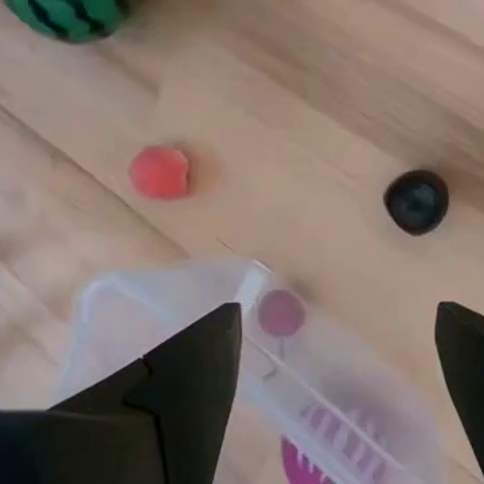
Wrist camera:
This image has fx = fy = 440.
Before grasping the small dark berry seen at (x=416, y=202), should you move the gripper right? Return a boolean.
true
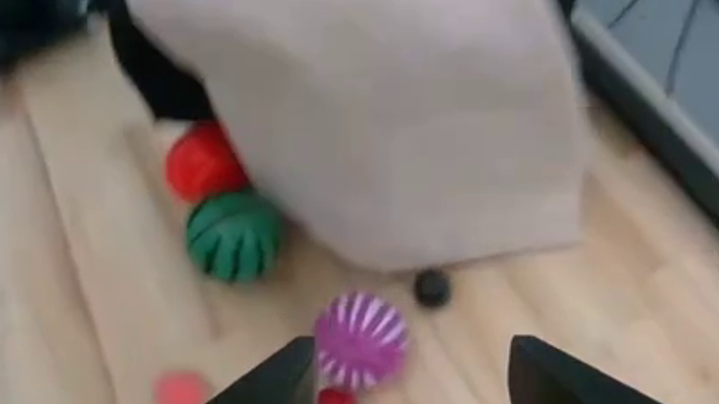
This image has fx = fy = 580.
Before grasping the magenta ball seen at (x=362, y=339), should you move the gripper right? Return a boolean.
false
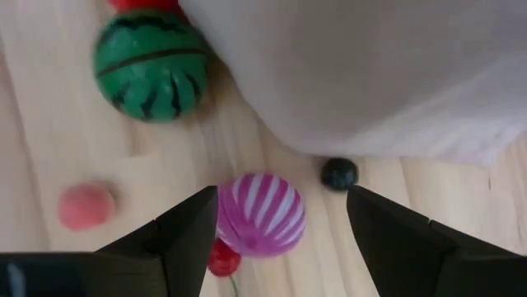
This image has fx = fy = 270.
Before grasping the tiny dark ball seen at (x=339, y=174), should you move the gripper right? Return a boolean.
true
